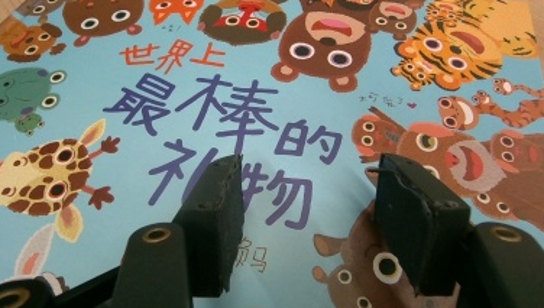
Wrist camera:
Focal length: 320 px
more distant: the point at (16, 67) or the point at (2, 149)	point at (16, 67)
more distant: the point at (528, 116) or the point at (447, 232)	point at (528, 116)
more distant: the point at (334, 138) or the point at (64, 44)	point at (64, 44)
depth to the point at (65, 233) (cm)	11.0
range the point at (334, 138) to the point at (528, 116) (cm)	8.1
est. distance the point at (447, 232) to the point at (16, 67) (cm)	19.0
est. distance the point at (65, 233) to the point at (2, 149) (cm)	5.1
